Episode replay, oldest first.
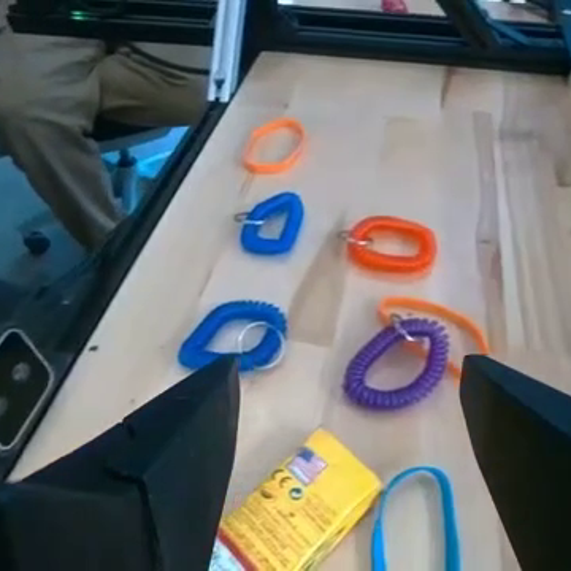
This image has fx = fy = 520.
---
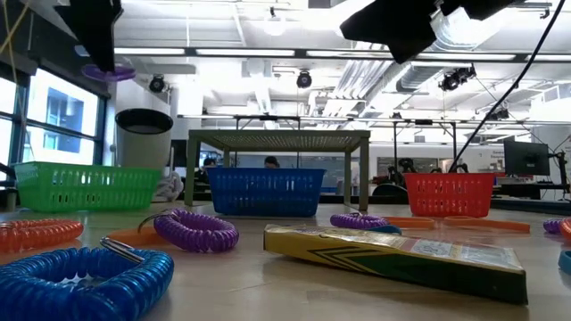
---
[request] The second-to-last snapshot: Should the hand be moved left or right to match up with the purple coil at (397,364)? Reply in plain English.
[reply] Hmm, right.
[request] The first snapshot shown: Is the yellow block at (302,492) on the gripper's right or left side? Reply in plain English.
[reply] Left for the yellow block at (302,492).
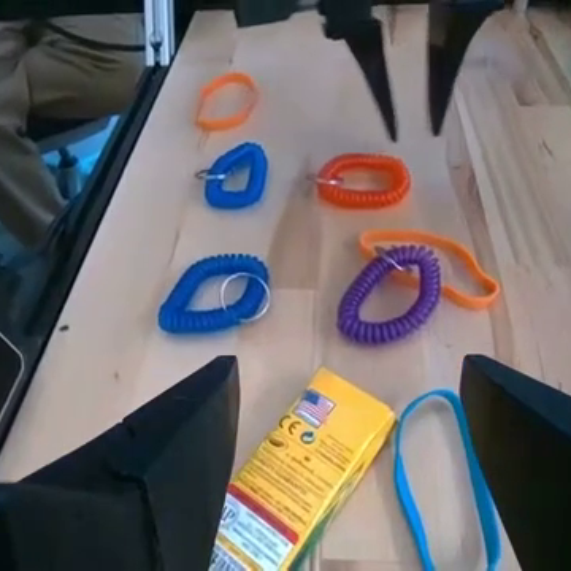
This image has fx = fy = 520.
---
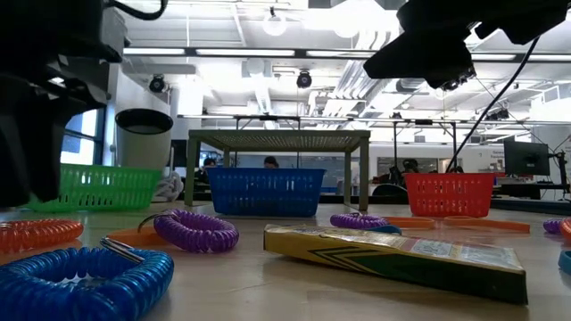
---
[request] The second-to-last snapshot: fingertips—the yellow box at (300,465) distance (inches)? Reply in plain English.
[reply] Roughly 3.9 in.
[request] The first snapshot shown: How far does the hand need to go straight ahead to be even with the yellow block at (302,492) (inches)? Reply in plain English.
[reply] About 2.9 in, forward only.
